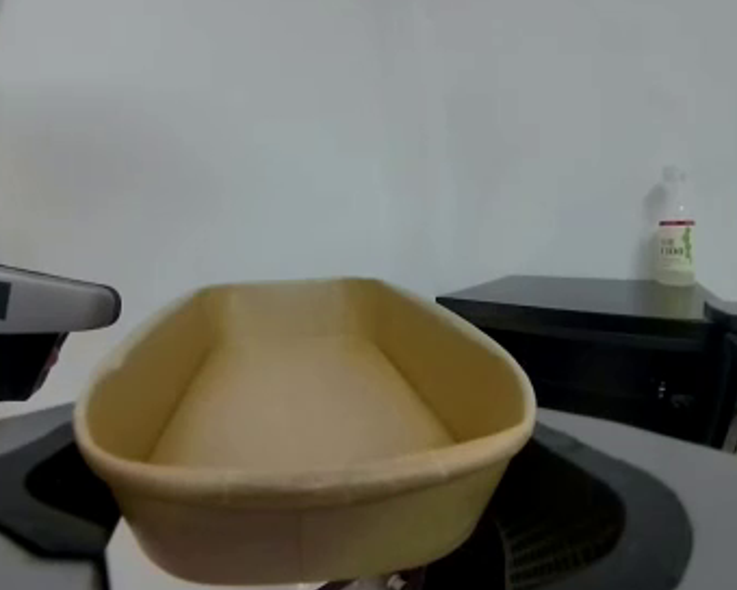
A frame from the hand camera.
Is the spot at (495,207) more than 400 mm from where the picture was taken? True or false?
true
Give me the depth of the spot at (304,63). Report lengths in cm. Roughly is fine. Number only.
65
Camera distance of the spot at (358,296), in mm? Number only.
195
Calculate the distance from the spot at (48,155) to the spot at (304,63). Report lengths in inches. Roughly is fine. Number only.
23
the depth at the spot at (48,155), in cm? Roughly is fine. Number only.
33
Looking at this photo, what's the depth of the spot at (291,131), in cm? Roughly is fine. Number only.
65
